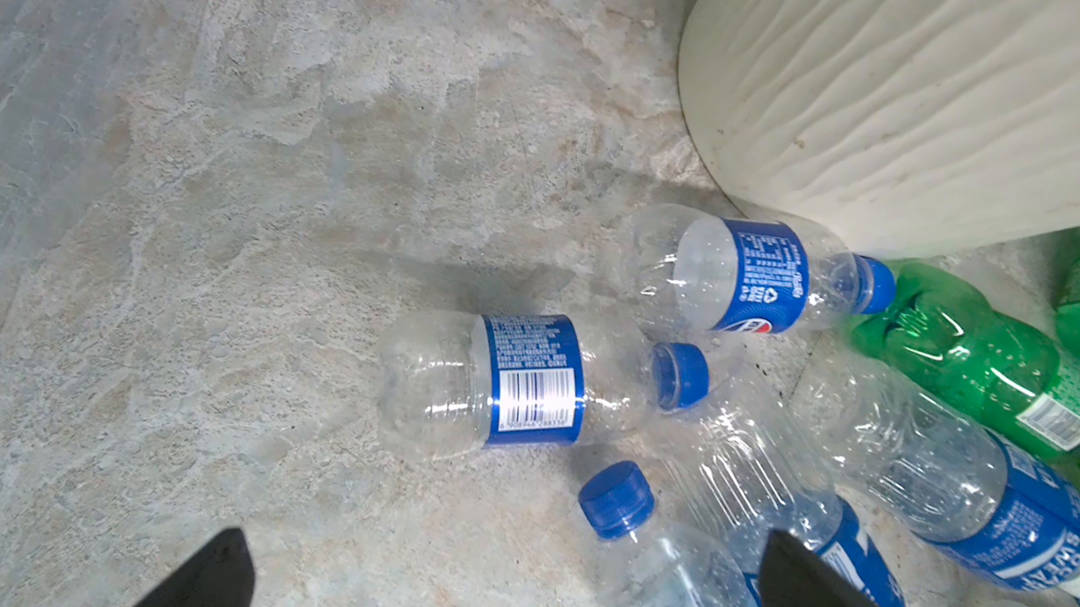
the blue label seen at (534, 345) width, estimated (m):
0.04
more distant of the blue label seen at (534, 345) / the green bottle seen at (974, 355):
green bottle
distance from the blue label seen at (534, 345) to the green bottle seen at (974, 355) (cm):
23
